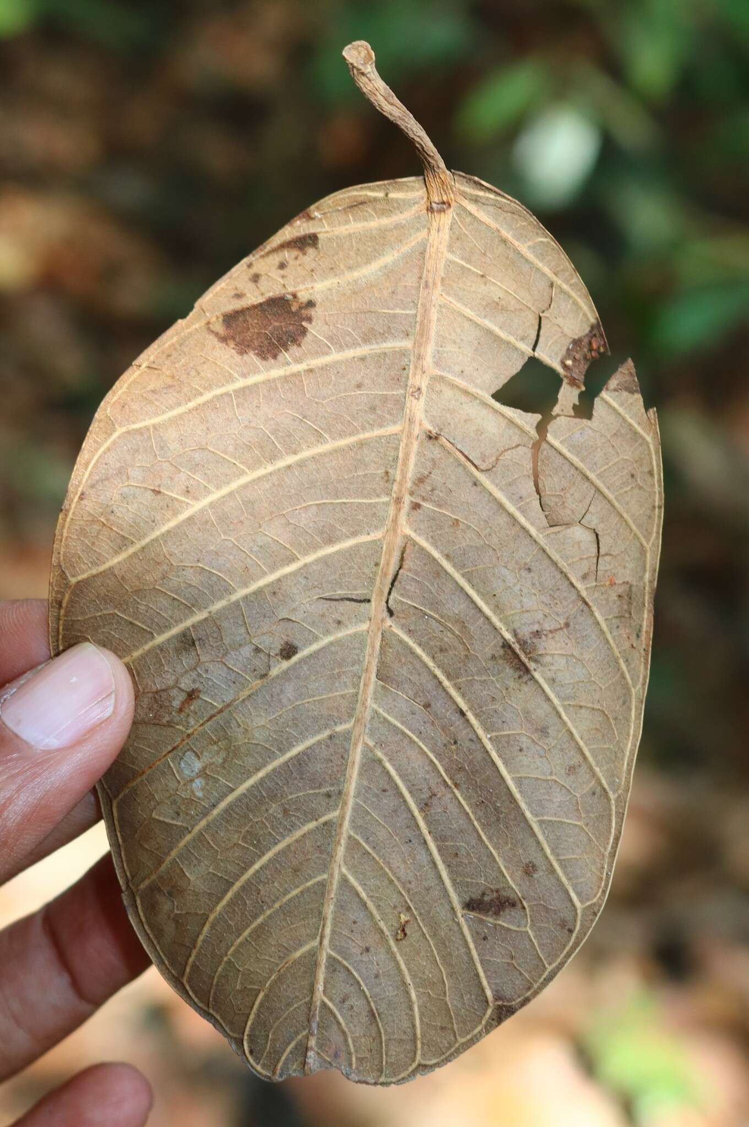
(1) What's the distance to the spot at pixel 396,297 from the camera position, in centimeters?
Solution: Its depth is about 22.1 centimeters.
(2) Work out how far the midrib at 379,586 is from the camera's viewpoint. (in centimeters)
Solution: It's about 22.2 centimeters away.
(3) What distance is there between the dried brown leaf at 367,627 and the midrib at 379,586, in centimeters?
Solution: Around 0.6 centimeters, point to point.
(4) So how far away from us is the dried brown leaf at 367,627 in this picture, in centimeters?
Solution: 22.3 centimeters.
(5) What distance is the spot at pixel 456,193 from the camera at, in centimeters?
Solution: It's 22.2 centimeters away.
(6) Tell me if the spot at pixel 390,274 is beyond 30 centimeters from the camera. (yes/no)
Solution: No
(7) Let me know the depth of the spot at pixel 628,567. (in centimeters)
Solution: The depth is 22.7 centimeters.
